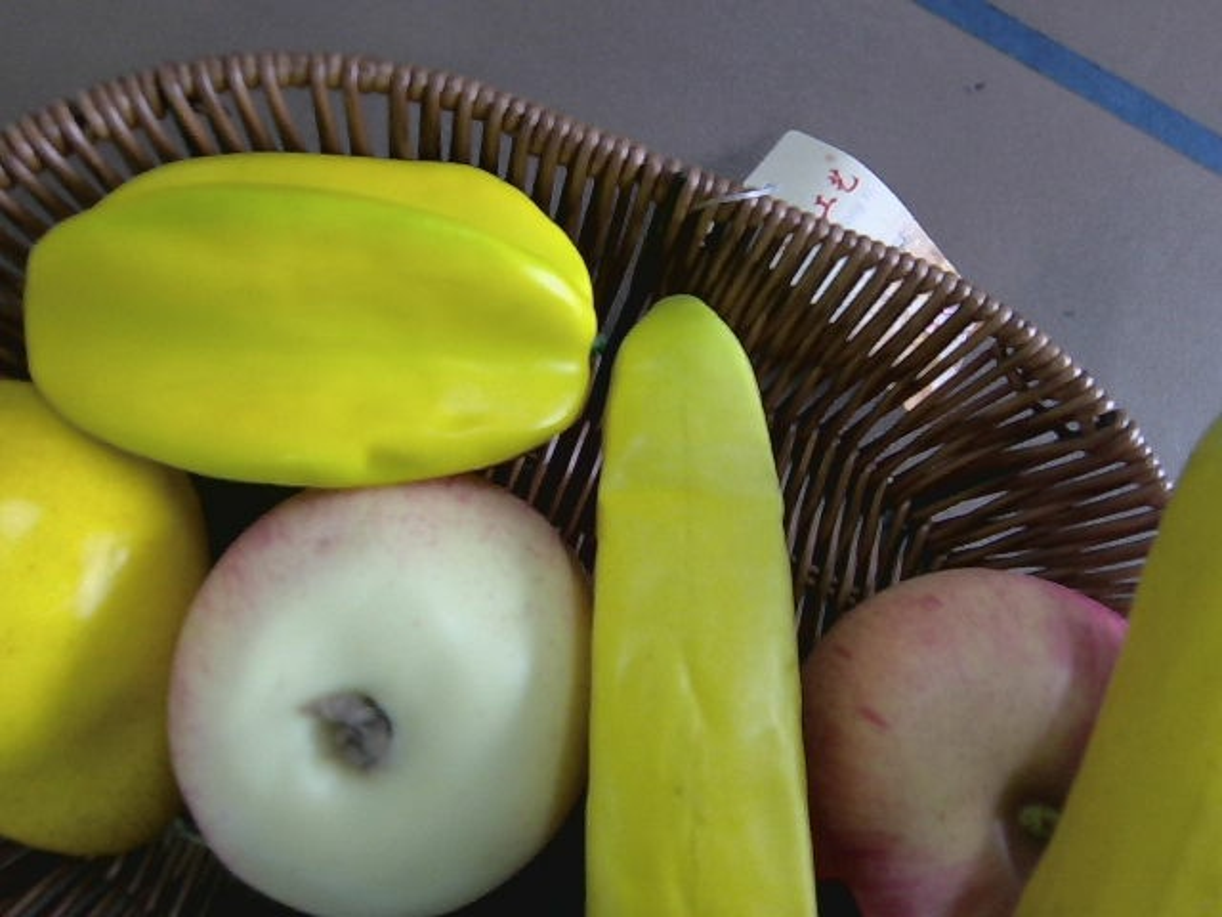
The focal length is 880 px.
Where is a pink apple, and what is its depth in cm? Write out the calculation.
Position in the image: (379, 688)
Edge pixels: (172, 697), (585, 697)
Span in pixels = 585 - 172 = 413 px
True span ~ 6.6 cm
Distance from the camera = focal length * true span / span in pixels = 880 * 6.6 / 413 = 14.1 cm
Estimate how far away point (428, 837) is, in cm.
13.7
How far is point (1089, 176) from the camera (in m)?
0.236
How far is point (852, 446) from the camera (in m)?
0.215
